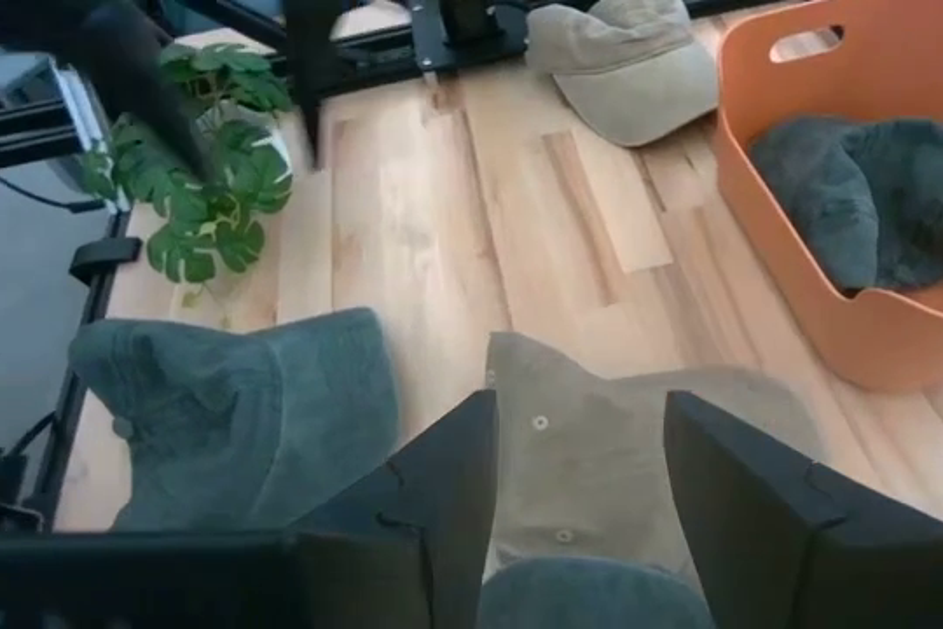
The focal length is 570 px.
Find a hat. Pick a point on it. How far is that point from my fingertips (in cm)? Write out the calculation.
Where the fingertips would meet: pixel (589, 415), depth ~ 10.9 cm
Hat: pixel (255, 413), depth ~ 35.0 cm
Ahead = object depth - fingertip depth = 35.0 - 10.9 = 24.1 cm
Right of the fingertips ~ -18.4 cm
Down from the fingertips ~ 4.0 cm
Straight-line distance = sqrt(ahead**2 + right**2 + down**2) = sqrt(24.1**2 + (-18.4)**2 + 4.0**2) = 30.6 cm
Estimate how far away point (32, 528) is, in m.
0.36
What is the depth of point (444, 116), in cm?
56.7
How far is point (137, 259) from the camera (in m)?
0.50
